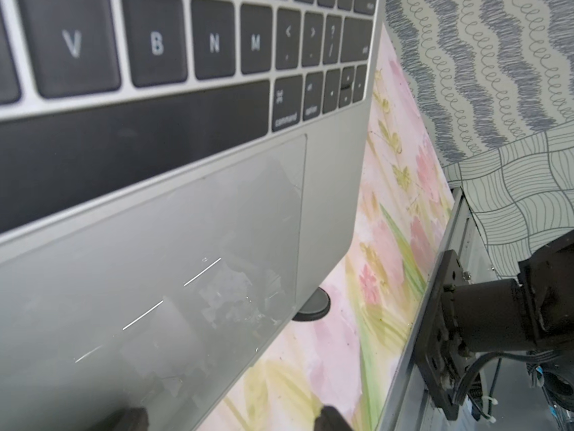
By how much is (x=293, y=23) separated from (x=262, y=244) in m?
0.073

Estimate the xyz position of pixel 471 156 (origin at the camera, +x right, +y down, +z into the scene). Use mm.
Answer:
(296, -89, 623)

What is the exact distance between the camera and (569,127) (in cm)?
55.8

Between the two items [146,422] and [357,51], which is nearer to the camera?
[146,422]

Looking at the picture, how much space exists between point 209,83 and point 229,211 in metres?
0.037

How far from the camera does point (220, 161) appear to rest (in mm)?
98

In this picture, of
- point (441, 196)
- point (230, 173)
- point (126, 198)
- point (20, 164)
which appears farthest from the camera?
point (441, 196)

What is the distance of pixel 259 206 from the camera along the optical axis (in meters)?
0.126

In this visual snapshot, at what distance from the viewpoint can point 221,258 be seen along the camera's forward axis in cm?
11.0

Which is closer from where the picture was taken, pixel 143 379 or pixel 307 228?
pixel 143 379

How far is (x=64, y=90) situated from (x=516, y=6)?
64.0 centimetres

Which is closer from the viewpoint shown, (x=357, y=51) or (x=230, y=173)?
(x=230, y=173)

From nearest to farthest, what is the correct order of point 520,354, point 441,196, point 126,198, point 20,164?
point 20,164 < point 126,198 < point 520,354 < point 441,196

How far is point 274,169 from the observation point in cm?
12.9

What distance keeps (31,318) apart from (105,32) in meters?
0.052

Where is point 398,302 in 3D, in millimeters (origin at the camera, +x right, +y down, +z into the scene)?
(96, 72, 319)

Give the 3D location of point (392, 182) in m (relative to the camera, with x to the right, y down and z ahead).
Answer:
(0.109, -0.033, 0.390)

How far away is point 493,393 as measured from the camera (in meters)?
0.434

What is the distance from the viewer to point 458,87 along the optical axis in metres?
0.598

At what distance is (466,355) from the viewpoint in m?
0.353

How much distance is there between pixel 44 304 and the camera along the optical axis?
0.193ft

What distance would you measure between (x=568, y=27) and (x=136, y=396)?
2.138 feet

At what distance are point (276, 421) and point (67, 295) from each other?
5.44 inches
